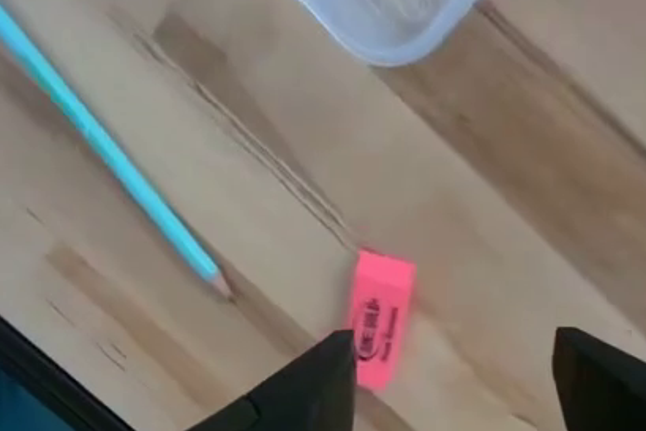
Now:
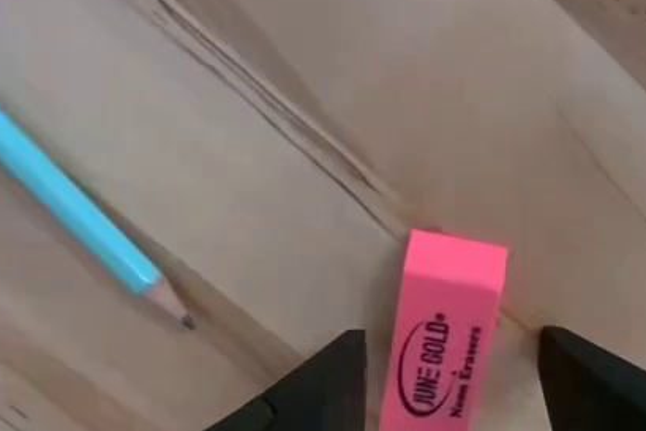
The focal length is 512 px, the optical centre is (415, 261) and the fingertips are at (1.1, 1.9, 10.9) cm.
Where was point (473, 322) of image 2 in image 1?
[393, 304]
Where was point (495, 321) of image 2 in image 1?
[406, 304]
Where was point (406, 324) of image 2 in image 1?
[356, 303]
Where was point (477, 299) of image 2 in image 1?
[396, 291]
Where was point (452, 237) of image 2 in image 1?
[383, 256]
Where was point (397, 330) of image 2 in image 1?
[352, 306]
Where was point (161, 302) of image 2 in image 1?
[217, 285]
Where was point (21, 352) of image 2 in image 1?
[127, 314]
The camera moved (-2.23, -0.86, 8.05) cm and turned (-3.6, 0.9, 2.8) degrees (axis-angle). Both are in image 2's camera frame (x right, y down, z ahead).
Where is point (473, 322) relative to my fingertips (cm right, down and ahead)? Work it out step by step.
In image 1: (393, 304)
Lens distortion: small
Corrected for the turn = (393, 304) rotated by (3.6, -0.9, -2.8) degrees = (386, 273)
Parallax in x = 386 − 473 = -87 px
Pixels from centre = 386 − 415 = -29 px
Depth = (focal length × move right − pixels from centre × move ahead) / parallax = (512 × (-2.23) − (-29) × 8.05) / (-87) = (-1141.76 − (-233.45)) / (-87) = -908.31 / (-87) = 10.4 cm
Right of the camera = (x − centre x) × depth / focal length = (473 − 415) × 10.4 / 512 = 1.2 cm
Down from the camera = (y − centre y) × depth / focal length = (322 − 261) × 10.4 / 512 = 1.2 cm
Offset = (right, down, depth) − fingertips = (1.2, 1.2, 10.4) − (1.1, 1.9, 10.9) = (0.1, -0.7, -0.5) cm
Between the fingers? yes
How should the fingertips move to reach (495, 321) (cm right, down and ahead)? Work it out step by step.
In image 1: (406, 304)
Lens distortion: small
Corrected for the turn = (406, 304) rotated by (3.6, -0.9, -2.8) degrees = (399, 272)
Parallax in x = 399 − 495 = -96 px
Pixels from centre = 399 − 415 = -16 px
Depth = (focal length × move right − pixels from centre × move ahead) / parallax = (512 × (-2.23) − (-16) × 8.05) / (-96) = (-1141.76 − (-128.8)) / (-96) = -1012.96 / (-96) = 10.6 cm
Right of the camera = (x − centre x) × depth / focal length = (495 − 415) × 10.6 / 512 = 1.7 cm
Down from the camera = (y − centre y) × depth / focal length = (321 − 261) × 10.6 / 512 = 1.2 cm
Offset = (right, down, depth) − fingertips = (1.7, 1.2, 10.6) − (1.1, 1.9, 10.9) = (0.6, -0.7, -0.3) cm
Between the fingers? yes
